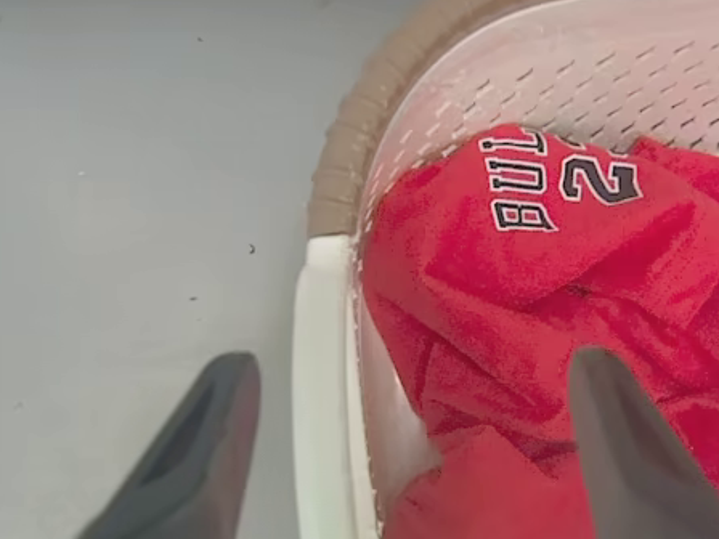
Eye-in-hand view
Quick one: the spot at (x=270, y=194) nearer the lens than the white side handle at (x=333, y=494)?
Nope

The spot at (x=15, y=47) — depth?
0.335m

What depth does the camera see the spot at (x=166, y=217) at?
0.332m

